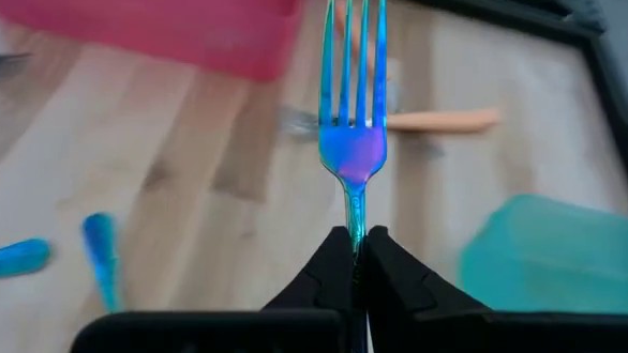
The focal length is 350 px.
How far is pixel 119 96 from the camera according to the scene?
0.885ft

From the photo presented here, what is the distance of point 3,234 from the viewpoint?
0.205 metres

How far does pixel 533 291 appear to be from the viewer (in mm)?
241

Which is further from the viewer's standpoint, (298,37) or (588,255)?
(298,37)

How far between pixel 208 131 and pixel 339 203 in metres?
0.114

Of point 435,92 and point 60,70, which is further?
point 435,92

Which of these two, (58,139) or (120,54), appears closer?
(58,139)

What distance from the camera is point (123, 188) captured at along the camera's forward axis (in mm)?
232

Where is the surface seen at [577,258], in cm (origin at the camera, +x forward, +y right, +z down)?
(26.2, 20.6, 6.4)

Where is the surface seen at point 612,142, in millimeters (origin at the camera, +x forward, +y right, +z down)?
(339, 301, -34)

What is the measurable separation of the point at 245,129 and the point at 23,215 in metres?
0.151

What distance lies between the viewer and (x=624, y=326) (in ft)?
0.108

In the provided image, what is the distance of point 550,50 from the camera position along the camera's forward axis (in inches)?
16.09

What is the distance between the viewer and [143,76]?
11.16 inches

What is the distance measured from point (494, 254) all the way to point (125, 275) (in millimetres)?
251

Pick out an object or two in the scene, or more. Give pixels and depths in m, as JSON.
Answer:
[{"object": "blue fork", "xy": [352, 150], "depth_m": 0.118}]

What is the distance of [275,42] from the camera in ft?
0.875

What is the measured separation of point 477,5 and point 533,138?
178mm
